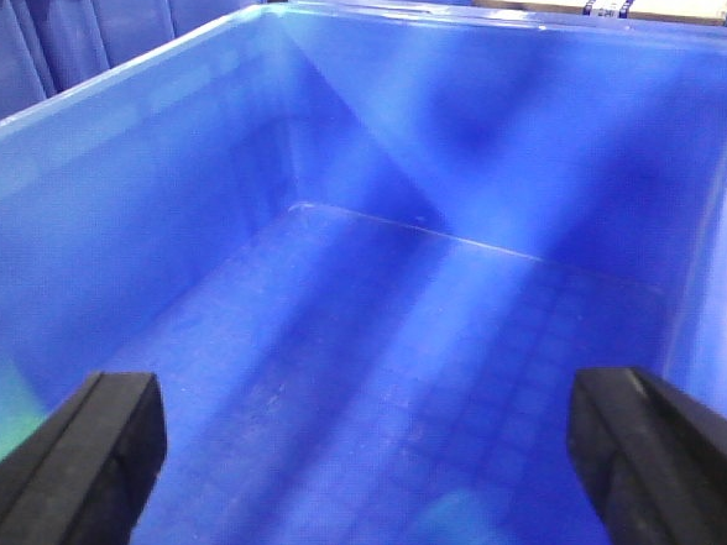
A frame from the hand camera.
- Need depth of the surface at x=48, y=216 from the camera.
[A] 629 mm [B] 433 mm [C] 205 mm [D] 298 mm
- [D]
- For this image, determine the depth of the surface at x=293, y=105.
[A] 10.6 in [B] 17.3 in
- [B]
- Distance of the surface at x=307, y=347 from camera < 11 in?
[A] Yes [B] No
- [B]
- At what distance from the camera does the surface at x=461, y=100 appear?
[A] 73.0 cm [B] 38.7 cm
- [B]
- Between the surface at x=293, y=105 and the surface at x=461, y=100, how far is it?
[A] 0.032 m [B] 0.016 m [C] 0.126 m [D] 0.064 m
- [C]
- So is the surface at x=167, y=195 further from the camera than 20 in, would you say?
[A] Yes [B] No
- [B]
